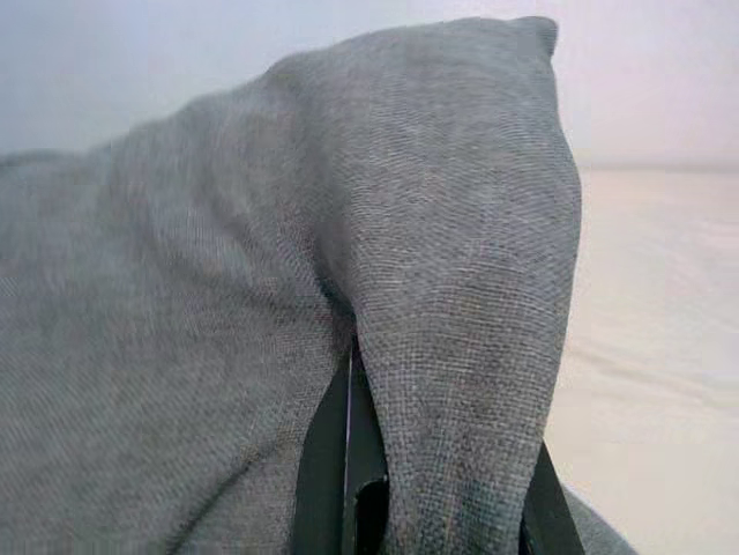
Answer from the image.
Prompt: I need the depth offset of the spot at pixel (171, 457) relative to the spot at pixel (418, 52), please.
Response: -0.026 meters

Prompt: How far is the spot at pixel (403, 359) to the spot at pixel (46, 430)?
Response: 0.084 meters

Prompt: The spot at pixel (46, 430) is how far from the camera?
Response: 0.103 meters

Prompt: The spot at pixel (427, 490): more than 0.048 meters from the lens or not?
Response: Yes

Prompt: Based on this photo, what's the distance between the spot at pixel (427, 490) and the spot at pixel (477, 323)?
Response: 0.026 meters

